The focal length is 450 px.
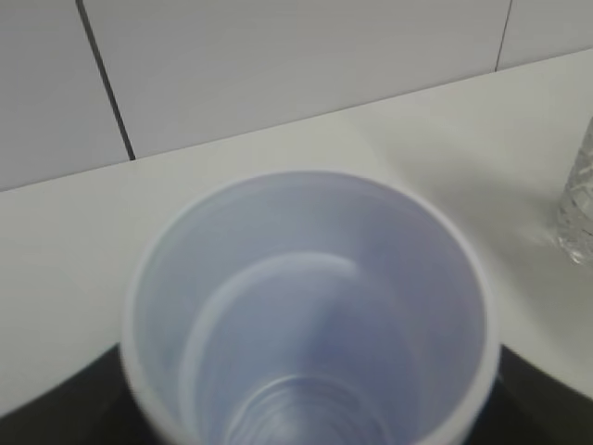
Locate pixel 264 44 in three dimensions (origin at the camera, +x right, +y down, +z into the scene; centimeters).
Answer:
(-2.8, -14.1, 39.5)

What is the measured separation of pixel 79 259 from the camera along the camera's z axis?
0.322 meters

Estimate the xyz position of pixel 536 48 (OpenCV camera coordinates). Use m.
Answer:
(0.267, -0.176, 0.511)

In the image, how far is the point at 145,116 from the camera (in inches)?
15.56

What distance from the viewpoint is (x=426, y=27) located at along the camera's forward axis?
1.457 ft

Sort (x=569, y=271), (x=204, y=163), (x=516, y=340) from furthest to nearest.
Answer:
(x=204, y=163), (x=569, y=271), (x=516, y=340)

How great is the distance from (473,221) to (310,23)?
217 mm

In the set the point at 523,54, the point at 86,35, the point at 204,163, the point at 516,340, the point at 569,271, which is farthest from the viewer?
the point at 523,54

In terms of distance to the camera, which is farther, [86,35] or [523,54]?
[523,54]

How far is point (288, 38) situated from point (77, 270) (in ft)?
0.831

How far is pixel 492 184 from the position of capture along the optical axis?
35.7 cm

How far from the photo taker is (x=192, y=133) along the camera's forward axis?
42.0cm

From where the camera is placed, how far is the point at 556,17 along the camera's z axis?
494 mm

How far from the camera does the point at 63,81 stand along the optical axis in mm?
356

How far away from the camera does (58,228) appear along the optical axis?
1.143 feet

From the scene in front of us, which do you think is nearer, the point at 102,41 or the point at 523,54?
the point at 102,41

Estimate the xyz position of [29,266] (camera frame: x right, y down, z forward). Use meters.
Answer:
(-0.186, 0.041, 0.320)

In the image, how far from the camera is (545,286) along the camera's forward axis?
0.279 metres

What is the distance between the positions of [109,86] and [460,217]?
292mm

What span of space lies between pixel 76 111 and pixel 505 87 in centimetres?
41.0

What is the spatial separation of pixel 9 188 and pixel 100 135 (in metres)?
0.088

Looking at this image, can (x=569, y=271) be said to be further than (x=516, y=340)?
Yes

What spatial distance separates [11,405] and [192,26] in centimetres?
28.6
